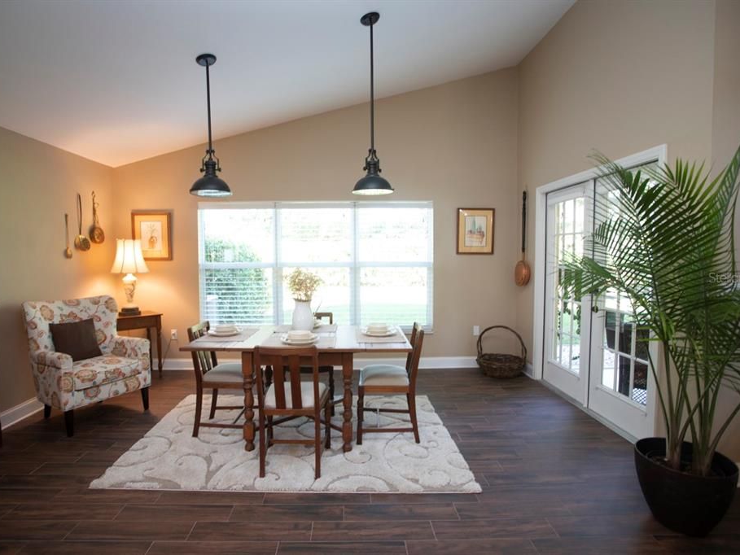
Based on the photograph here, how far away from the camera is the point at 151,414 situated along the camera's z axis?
3541mm

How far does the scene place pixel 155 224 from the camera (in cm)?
477

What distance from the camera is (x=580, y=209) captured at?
3840 millimetres

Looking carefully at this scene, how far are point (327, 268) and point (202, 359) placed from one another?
199 cm

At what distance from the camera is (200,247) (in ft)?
15.9

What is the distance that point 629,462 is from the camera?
2.83 m

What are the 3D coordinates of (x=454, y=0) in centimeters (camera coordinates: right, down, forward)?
(64, -210, 315)

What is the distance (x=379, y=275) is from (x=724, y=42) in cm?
343

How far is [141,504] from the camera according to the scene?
2275mm

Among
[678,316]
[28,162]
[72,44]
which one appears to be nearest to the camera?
[678,316]

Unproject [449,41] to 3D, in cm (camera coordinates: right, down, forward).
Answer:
(73, -217, 380)

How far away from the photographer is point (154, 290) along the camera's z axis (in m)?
4.84

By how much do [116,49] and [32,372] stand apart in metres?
2.64

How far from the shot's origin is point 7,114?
307 cm

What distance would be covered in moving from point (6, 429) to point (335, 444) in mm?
2685

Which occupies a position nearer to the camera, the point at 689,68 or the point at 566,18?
the point at 689,68

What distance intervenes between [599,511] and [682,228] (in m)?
1.55

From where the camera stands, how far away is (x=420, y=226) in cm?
496

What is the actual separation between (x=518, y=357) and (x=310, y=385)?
9.68 ft

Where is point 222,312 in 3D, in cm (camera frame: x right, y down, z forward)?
(-179, 42, 489)

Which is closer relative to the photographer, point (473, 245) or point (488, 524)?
point (488, 524)

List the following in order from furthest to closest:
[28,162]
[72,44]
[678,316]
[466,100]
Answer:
1. [466,100]
2. [28,162]
3. [72,44]
4. [678,316]

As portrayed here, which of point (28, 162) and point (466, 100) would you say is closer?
point (28, 162)
